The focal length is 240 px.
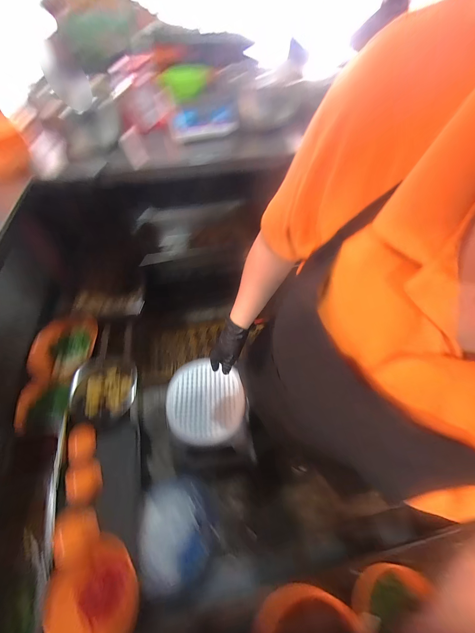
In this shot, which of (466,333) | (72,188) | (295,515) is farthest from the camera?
(295,515)

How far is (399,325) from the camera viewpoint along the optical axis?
0.20m

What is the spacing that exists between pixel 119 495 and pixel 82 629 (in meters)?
0.28

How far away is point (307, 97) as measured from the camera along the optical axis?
796 mm

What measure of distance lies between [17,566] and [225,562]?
667mm

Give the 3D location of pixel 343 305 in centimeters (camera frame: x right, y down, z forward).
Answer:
(9.5, -1.0, 21.8)

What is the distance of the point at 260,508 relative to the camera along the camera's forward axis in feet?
3.48

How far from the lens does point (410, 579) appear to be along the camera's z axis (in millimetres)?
515

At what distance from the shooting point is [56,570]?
0.52 metres

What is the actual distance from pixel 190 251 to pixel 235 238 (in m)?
0.34

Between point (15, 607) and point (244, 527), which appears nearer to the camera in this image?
point (15, 607)

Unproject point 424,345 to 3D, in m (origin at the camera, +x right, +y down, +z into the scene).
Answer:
(0.143, 0.022, 0.186)

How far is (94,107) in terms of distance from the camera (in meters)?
0.65

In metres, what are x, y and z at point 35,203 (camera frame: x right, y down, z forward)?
(-0.673, -0.377, 0.812)

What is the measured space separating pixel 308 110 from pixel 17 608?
1.54 meters

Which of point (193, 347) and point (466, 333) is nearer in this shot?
point (466, 333)

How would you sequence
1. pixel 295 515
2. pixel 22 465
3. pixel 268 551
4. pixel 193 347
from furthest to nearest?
1. pixel 193 347
2. pixel 295 515
3. pixel 268 551
4. pixel 22 465

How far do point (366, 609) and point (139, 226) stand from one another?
1456 millimetres

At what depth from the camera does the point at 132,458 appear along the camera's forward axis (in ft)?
2.68

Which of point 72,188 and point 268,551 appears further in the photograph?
point 268,551

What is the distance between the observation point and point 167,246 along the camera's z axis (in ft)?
4.43

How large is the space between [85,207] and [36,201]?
14.3 cm

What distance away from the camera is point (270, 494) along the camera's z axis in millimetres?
1101
